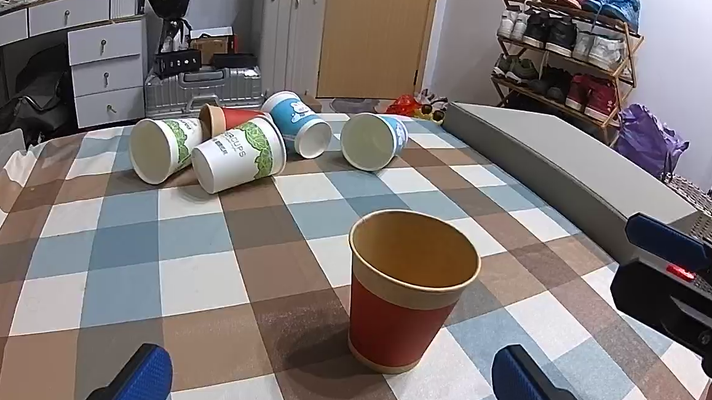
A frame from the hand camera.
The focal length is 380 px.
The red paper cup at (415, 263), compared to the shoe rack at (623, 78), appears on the left side in the image.
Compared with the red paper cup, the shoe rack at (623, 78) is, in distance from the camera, farther.
